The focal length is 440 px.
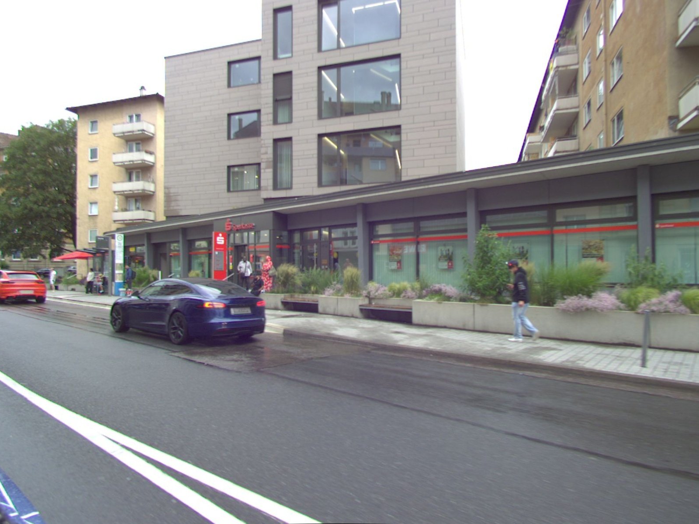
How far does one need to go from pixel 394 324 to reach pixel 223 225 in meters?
14.4

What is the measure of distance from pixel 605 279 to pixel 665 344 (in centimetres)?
200

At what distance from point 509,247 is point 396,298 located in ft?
12.2

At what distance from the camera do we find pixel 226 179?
29600mm

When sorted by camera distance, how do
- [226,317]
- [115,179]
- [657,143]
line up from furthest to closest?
1. [115,179]
2. [657,143]
3. [226,317]

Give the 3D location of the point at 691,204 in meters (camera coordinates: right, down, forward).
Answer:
(9.58, -1.58, 12.44)

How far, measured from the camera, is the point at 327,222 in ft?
67.3

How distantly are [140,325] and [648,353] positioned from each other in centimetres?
1087

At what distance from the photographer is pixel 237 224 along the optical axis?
924 inches

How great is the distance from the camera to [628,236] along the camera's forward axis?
13.3 meters

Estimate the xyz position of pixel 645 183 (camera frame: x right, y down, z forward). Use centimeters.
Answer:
(829, -214, 1240)

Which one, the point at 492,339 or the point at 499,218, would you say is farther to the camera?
the point at 499,218

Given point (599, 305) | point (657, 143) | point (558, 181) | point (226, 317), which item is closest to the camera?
point (226, 317)

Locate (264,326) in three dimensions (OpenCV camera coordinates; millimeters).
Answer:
(-1797, 1319, 9099)

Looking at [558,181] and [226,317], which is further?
[558,181]

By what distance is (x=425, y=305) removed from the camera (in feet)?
40.5

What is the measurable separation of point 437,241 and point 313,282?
5.19 metres

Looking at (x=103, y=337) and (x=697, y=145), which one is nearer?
(x=103, y=337)

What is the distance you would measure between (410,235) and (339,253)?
10582 mm

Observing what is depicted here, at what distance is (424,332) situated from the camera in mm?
11298

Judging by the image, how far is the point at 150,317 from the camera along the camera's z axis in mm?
10051

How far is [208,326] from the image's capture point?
8.60 meters

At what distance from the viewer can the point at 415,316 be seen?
12.5 m
